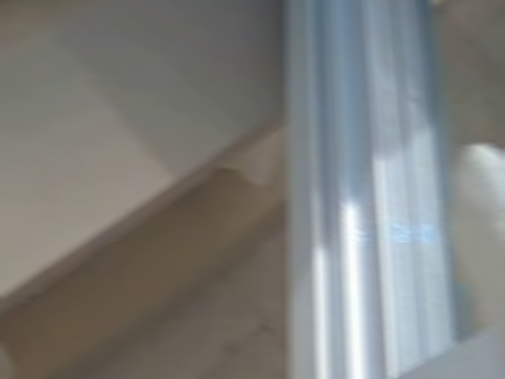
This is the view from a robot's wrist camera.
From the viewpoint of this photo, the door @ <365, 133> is 36.5 centimeters away.
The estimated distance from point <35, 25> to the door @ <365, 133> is 16.3 centimeters.
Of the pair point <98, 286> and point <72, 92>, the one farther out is point <98, 286>.
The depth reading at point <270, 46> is 45.5 centimeters.
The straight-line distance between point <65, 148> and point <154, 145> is 4.4 centimeters.
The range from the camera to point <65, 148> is 37.0 centimeters.
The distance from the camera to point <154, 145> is 39.2 centimeters.
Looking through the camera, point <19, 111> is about 36.8 centimeters away.
